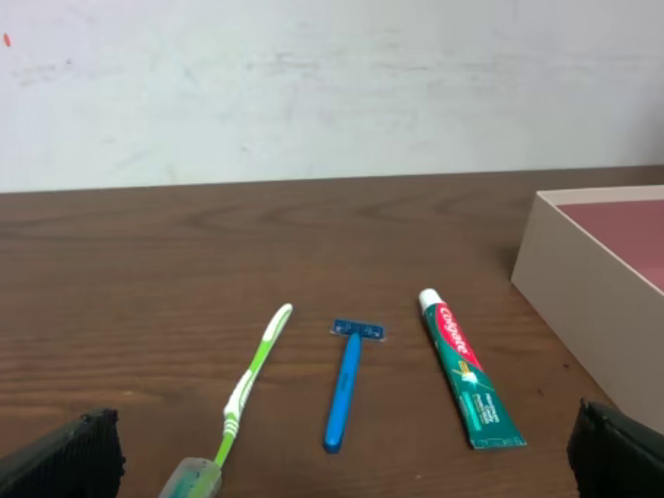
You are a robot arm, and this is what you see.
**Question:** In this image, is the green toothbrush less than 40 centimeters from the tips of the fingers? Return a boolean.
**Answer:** true

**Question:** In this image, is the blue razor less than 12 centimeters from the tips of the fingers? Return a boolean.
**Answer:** false

